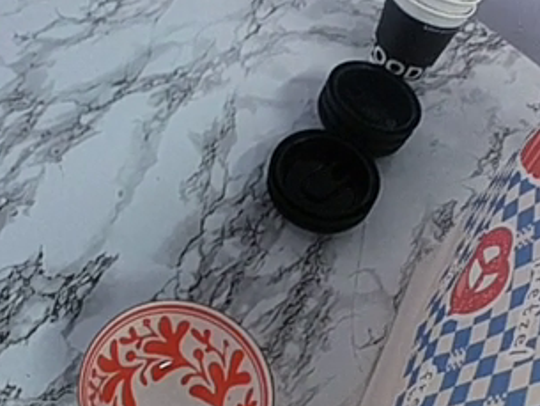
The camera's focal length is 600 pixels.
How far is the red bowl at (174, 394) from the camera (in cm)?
35.2
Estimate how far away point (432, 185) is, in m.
0.540
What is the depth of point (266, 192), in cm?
49.4
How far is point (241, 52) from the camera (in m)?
0.579
